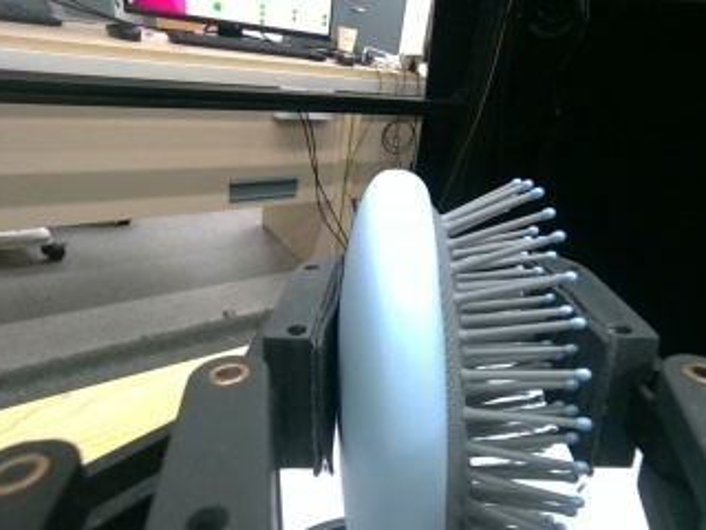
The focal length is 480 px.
1. Tell me if the spot at pixel (296, 239) is beyond 5000mm from the camera. True or false?
false
2. At which pixel can you see a brush, and how far away, in mm? Answer 'unknown' if you can't see it.
(396, 354), 73mm
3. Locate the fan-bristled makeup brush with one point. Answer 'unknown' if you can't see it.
unknown
